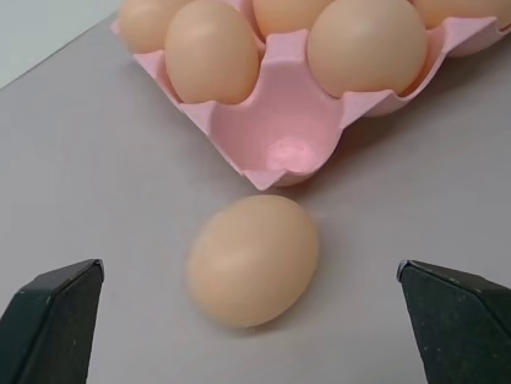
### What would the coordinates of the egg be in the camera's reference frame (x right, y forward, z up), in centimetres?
(1.4, 14.3, -0.3)

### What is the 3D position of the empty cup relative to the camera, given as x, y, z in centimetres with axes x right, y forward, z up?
(3.2, 19.3, 4.1)

